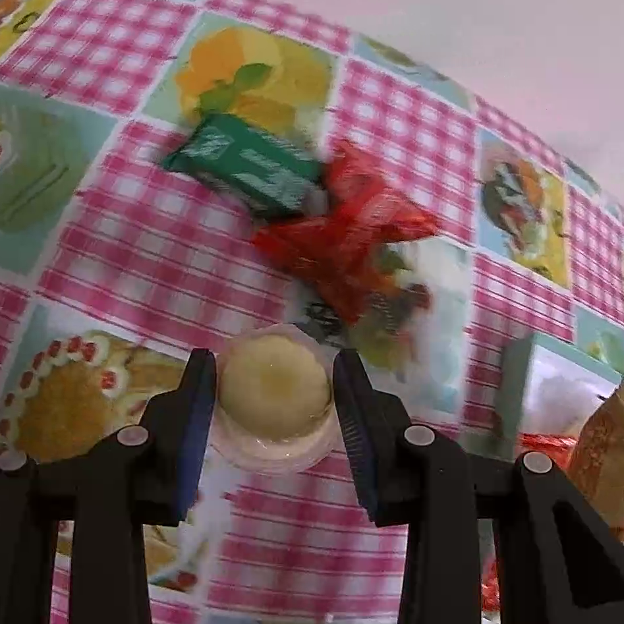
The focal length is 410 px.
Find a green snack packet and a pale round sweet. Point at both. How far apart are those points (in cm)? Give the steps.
Green snack packet: at (233, 156), depth ≈ 20.9 cm
Pale round sweet: at (273, 388), depth ≈ 9.8 cm
Gap in the image plane ≈ 8.8 cm
Depth gap = 20.9 − 9.8 = 11.1 cm
Straight-line distance = √(gap in the image plane² + depth gap²) = √(8.8² + 11.1²) = 14.2 cm
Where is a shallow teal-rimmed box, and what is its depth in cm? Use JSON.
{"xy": [519, 352], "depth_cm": 21.7}
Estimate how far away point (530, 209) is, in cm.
29.4
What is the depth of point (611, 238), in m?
0.326
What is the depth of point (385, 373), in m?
0.210
